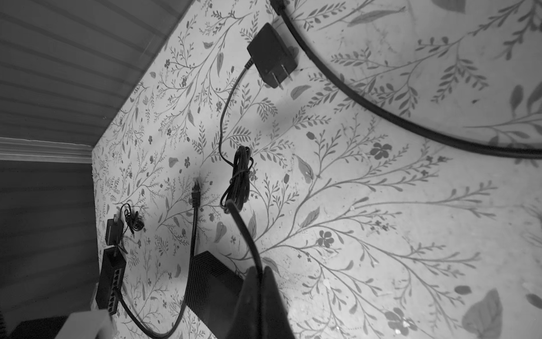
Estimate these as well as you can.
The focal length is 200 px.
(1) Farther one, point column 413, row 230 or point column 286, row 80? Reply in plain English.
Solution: Between point column 286, row 80 and point column 413, row 230, the one that lies farther from the camera is point column 286, row 80.
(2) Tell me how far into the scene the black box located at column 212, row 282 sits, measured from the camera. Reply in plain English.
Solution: The black box located at column 212, row 282 sits 0.242 m from the camera.
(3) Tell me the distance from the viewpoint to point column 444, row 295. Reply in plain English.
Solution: Point column 444, row 295 is at a depth of 0.146 m.
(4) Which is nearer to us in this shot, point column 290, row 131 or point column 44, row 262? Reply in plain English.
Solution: Comparing point column 290, row 131 and point column 44, row 262, the smaller distance from the camera belongs to point column 290, row 131.
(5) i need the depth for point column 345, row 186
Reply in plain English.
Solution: From where the picture was taken, point column 345, row 186 is about 0.183 m away.
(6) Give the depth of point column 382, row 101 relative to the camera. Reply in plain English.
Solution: In camera coordinates, point column 382, row 101 has a depth of 0.168 m.
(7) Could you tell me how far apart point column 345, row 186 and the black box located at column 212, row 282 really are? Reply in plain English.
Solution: Point column 345, row 186 and the black box located at column 212, row 282 sit about 0.192 m from each other.
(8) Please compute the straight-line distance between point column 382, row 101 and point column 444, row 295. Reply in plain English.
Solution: Going straight from point column 382, row 101 to point column 444, row 295 covers 0.141 m.
